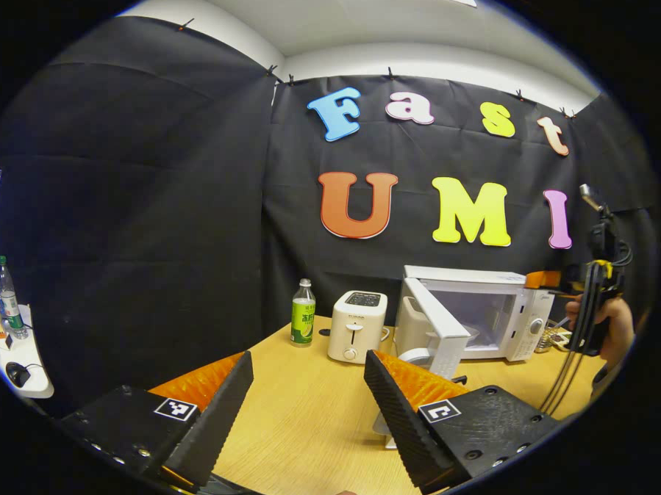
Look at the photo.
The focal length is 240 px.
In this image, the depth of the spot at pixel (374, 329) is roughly 471 millimeters.
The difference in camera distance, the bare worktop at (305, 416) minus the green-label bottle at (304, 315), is -263 millimeters.
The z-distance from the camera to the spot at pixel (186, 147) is 610 millimeters.
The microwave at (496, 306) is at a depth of 519 millimeters.
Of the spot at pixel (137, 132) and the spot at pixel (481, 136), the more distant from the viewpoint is the spot at pixel (481, 136).
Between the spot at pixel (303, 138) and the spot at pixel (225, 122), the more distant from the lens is the spot at pixel (303, 138).
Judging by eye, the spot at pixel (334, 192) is 900 millimeters from the camera.
